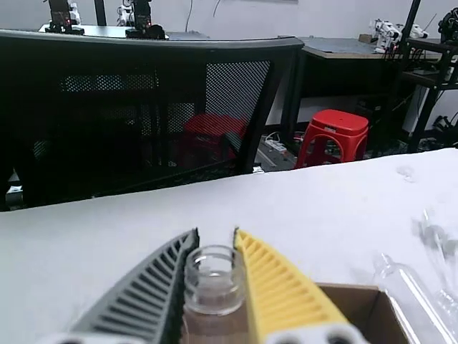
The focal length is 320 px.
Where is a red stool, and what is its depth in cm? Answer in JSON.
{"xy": [333, 137], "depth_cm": 153.1}
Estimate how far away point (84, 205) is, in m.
0.407
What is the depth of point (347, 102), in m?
2.211
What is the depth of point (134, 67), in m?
0.432
